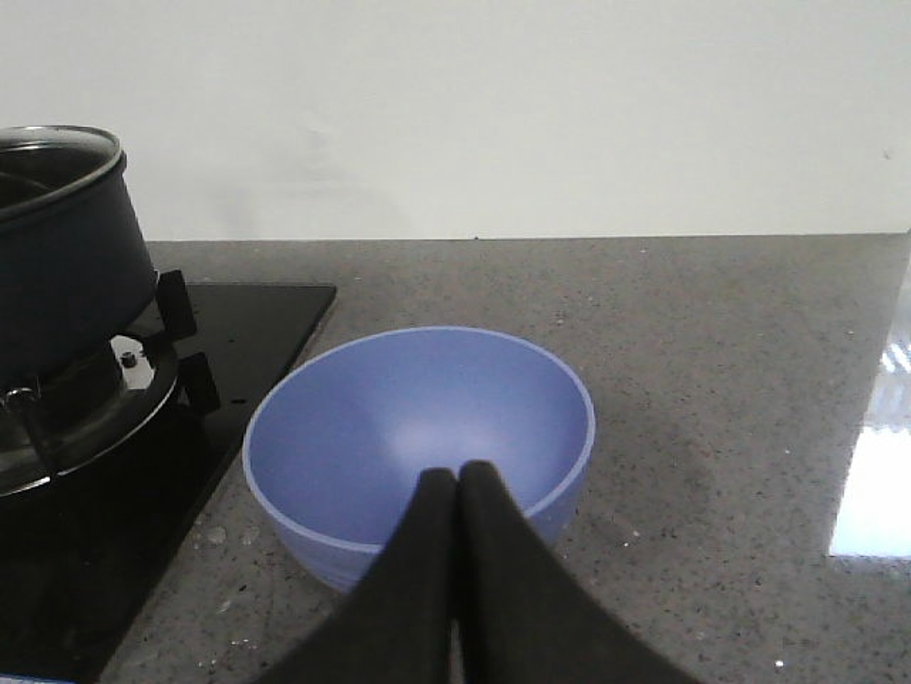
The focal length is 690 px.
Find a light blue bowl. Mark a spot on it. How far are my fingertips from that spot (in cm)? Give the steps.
Where the fingertips would meet: at (465, 516), depth ≈ 11.7 cm
Light blue bowl: at (393, 405), depth ≈ 36.7 cm
Forward = object depth − fingertip depth = 36.7 − 11.7 = 25.0 cm
Right of the fingertips ≈ -3.6 cm
Down from the fingertips ≈ 1.0 cm
Straight-line distance = √(forward² + right² + down²) = √(25.0² + (-3.6)² + 1.0²) = 25.3 cm
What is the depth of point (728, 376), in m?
0.432
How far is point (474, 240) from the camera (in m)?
0.637
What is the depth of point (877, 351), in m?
0.447
